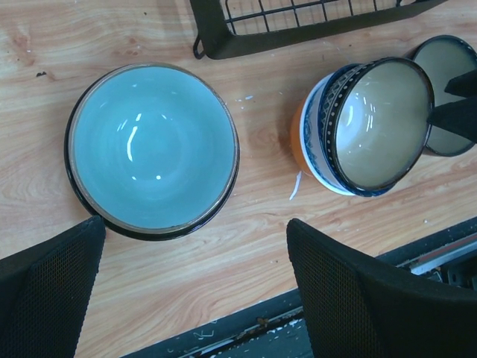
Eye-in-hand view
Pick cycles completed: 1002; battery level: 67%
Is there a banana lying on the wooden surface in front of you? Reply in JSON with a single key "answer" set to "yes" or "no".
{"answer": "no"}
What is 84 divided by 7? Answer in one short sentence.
84 divided by 7 is 12.
Measure the width of the pale green bowl located at column 153, row 149 from the image. (Unit: mm) A rough figure will do. Tell me briefly.
125 mm, roughly.
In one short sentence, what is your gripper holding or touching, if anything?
There's nothing between the two large dark fingers at the bottom of the view.
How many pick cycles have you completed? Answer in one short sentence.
I have completed 1002 pick cycles.
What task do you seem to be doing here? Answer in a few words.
Stacking or sorting bowls
